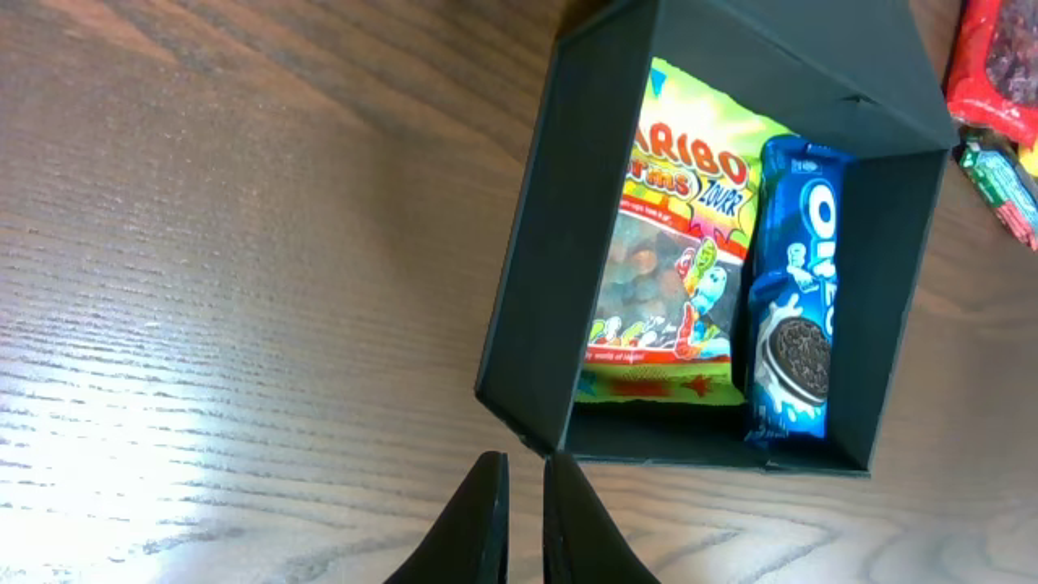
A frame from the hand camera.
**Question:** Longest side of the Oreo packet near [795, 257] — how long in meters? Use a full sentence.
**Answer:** At full length, the Oreo packet near [795, 257] measures close to 0.166 m.

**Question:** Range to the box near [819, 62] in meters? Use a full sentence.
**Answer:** Along the camera's viewing axis, the box near [819, 62] is 0.225 m out.

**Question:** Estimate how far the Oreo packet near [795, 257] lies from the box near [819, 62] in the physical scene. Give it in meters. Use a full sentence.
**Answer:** The real-world distance between the box near [819, 62] and the Oreo packet near [795, 257] is approximately 0.106 m.

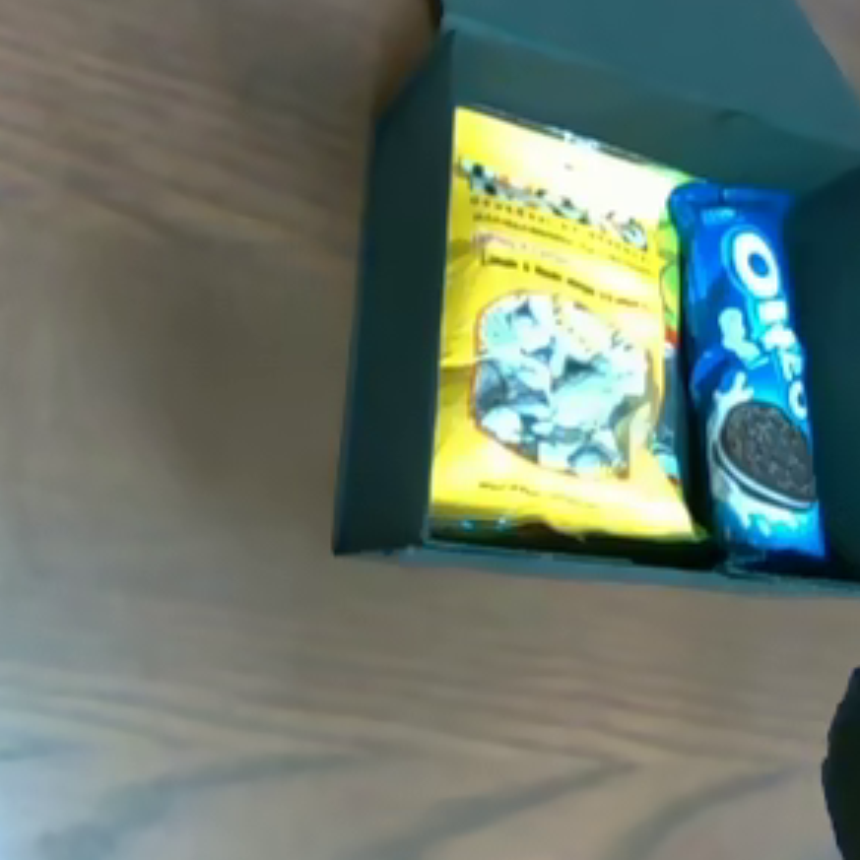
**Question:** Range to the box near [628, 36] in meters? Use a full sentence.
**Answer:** Along the camera's viewing axis, the box near [628, 36] is 0.374 m out.

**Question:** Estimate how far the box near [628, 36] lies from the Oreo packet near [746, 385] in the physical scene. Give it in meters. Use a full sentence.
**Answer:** The real-world distance between the Oreo packet near [746, 385] and the box near [628, 36] is approximately 0.147 m.

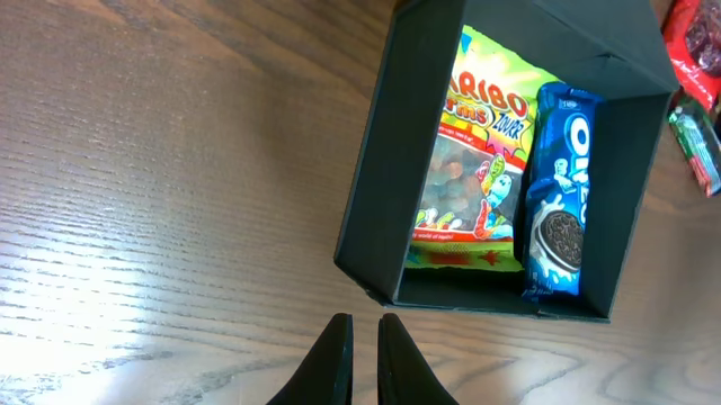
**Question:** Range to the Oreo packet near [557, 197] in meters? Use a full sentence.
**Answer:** Along the camera's viewing axis, the Oreo packet near [557, 197] is 0.285 m out.

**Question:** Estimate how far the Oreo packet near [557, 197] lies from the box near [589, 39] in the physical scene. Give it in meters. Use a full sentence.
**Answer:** The real-world distance between the box near [589, 39] and the Oreo packet near [557, 197] is approximately 0.115 m.

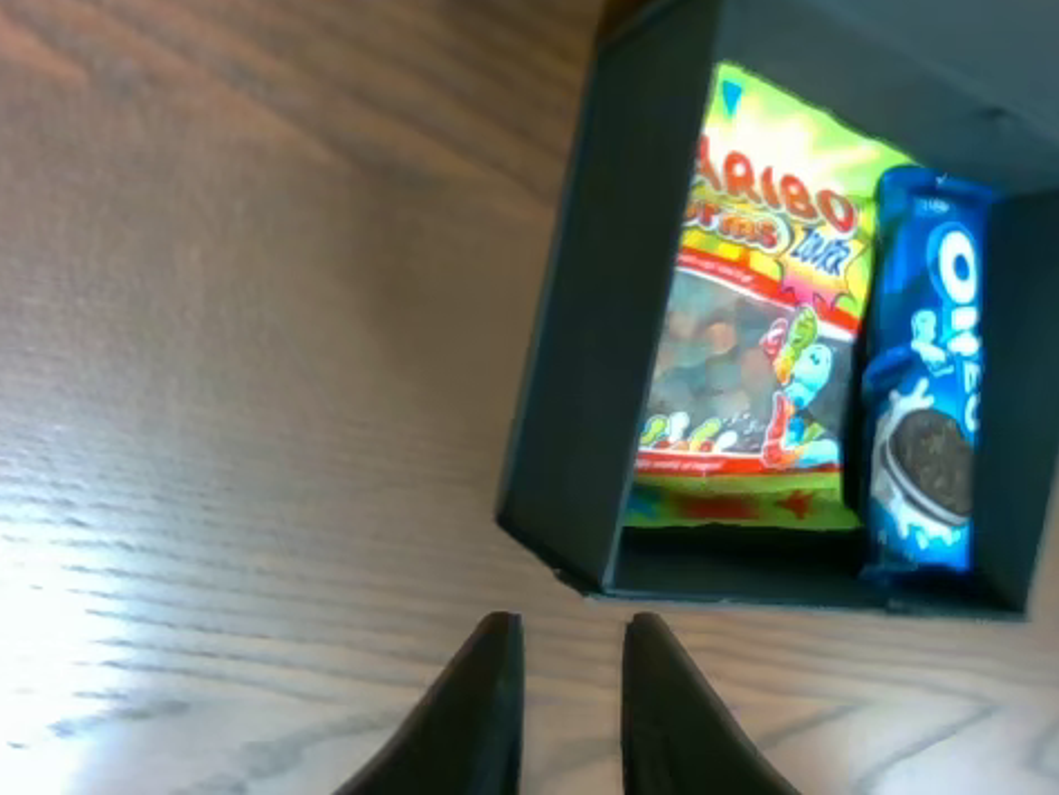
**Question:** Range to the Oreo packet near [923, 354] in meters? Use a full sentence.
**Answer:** Along the camera's viewing axis, the Oreo packet near [923, 354] is 0.298 m out.

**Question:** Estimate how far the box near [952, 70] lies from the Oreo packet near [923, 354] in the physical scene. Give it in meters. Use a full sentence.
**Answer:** The real-world distance between the Oreo packet near [923, 354] and the box near [952, 70] is approximately 0.111 m.

